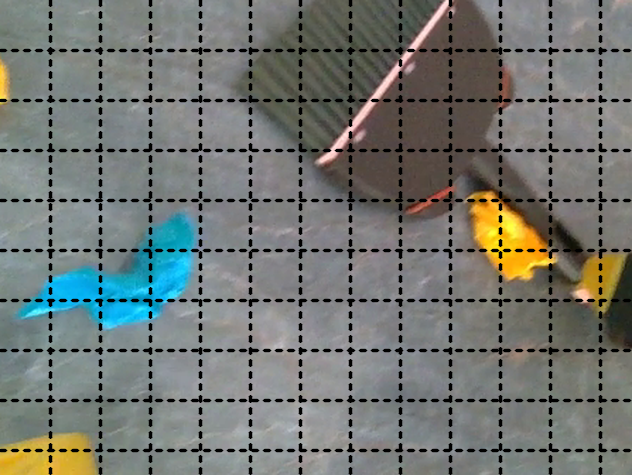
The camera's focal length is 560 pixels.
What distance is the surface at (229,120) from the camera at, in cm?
25.6 centimetres
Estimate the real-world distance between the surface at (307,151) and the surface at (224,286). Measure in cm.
7.8 centimetres
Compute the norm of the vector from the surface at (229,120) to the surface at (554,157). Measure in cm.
23.2 centimetres
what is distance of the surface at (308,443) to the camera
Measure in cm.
24.8 centimetres
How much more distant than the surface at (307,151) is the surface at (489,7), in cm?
8.9 centimetres
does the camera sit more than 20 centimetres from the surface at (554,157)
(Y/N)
Y
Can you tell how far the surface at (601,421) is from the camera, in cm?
34.9 centimetres
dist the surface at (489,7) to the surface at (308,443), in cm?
29.5 centimetres
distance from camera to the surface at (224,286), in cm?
24.2 centimetres
